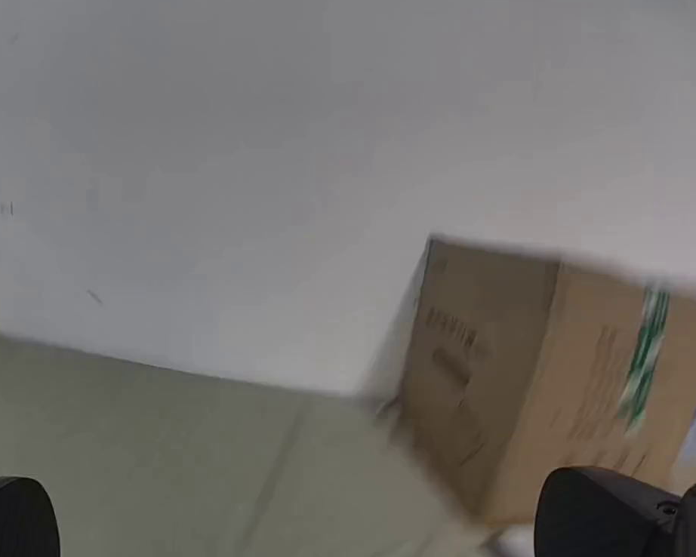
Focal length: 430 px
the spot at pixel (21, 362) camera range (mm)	875
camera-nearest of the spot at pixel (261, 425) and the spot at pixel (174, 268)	spot at pixel (261, 425)
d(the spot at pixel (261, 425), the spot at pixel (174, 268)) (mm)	494
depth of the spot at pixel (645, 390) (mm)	706
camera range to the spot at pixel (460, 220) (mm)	1238
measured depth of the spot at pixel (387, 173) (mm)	1180
